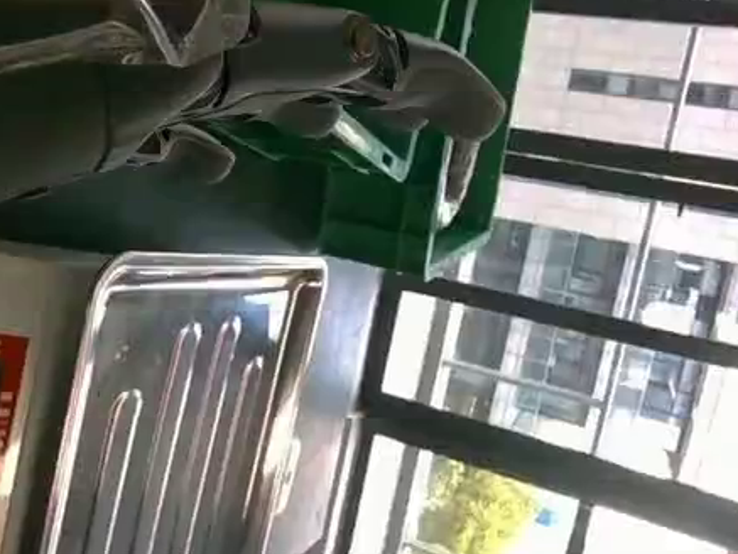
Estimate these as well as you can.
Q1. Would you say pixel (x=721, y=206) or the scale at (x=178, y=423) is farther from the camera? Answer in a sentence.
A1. Between the scale at (x=178, y=423) and pixel (x=721, y=206), the one that lies farther from the camera is pixel (x=721, y=206).

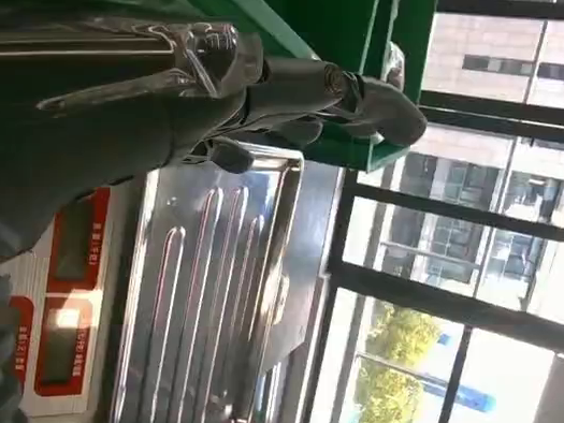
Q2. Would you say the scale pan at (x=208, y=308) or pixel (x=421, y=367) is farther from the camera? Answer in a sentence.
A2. Between pixel (x=421, y=367) and the scale pan at (x=208, y=308), the one that lies farther from the camera is pixel (x=421, y=367).

